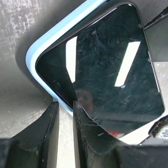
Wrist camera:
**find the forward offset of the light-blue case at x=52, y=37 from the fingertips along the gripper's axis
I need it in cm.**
1.1 centimetres

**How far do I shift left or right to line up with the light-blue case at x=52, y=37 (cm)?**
0.8 centimetres left

